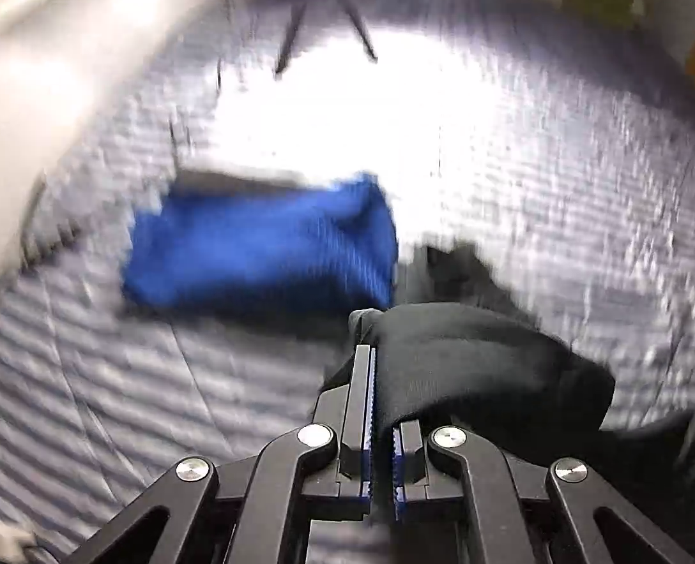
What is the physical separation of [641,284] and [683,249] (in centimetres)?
12.2

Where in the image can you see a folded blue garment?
(263, 247)

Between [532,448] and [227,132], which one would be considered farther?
[227,132]

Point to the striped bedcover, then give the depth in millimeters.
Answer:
(570, 177), 382 millimeters

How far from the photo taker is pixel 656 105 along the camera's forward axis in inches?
21.55

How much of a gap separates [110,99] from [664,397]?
67.8cm

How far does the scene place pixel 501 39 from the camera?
1.894ft

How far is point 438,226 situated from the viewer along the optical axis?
12.90 inches

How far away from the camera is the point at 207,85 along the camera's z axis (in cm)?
40.9

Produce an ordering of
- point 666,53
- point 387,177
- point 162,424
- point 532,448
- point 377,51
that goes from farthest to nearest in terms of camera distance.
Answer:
point 666,53
point 377,51
point 387,177
point 162,424
point 532,448

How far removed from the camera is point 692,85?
2.332ft

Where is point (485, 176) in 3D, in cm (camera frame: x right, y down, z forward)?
(13.9, -10.6, 36.8)

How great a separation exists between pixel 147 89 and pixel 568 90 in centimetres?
62.6

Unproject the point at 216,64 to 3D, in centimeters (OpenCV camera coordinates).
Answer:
(-17.9, -27.9, 43.5)

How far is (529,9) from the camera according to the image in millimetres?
746

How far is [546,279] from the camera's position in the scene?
307 millimetres

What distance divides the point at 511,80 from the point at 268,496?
0.603 meters

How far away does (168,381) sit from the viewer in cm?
24.2

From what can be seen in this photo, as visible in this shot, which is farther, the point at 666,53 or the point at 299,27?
the point at 666,53
